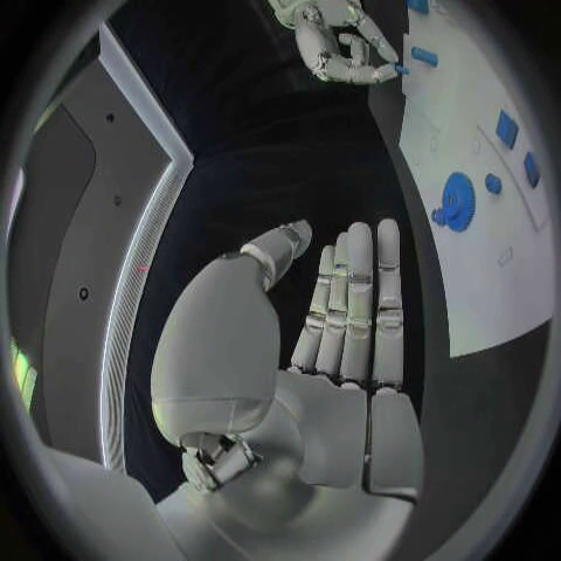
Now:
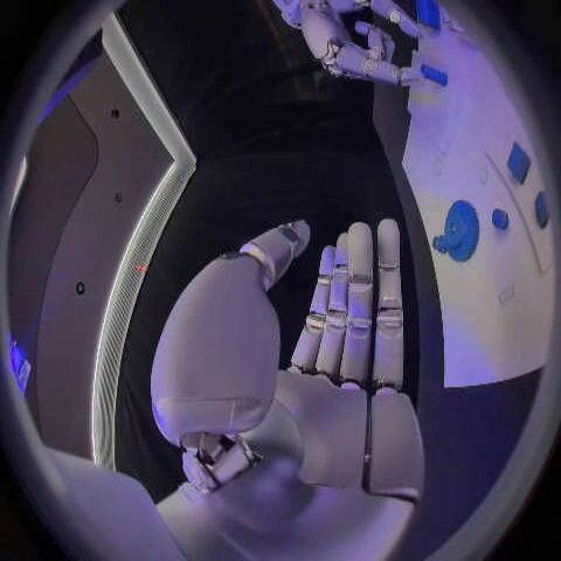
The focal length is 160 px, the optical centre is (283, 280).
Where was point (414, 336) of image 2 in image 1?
[419, 311]
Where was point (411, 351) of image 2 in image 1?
[417, 326]
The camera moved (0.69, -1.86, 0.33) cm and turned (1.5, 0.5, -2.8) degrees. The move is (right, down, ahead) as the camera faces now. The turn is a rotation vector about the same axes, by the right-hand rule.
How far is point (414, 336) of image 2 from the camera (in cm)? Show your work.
Match in image 1: (419, 311)
Lens distortion: too large to triangulate
Depth by eye ≈ 25.1 cm
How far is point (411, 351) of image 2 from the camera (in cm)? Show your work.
Match in image 1: (417, 326)
Lens distortion: too large to triangulate
Depth by eye ≈ 24.4 cm
